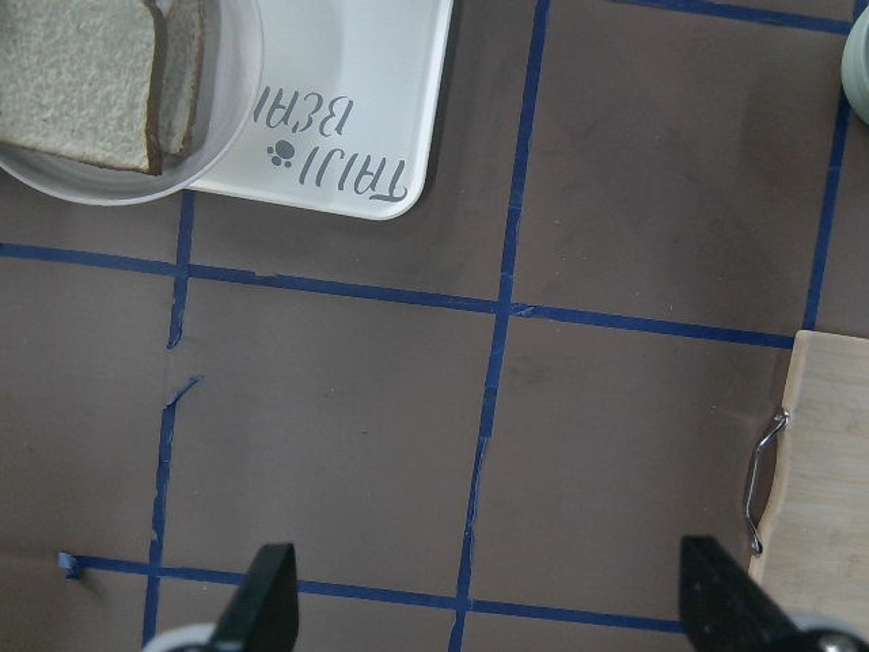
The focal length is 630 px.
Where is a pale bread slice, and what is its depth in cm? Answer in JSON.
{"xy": [182, 116], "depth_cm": 43.5}
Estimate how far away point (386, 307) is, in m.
0.48
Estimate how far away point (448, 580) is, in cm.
50.1
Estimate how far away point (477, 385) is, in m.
0.49
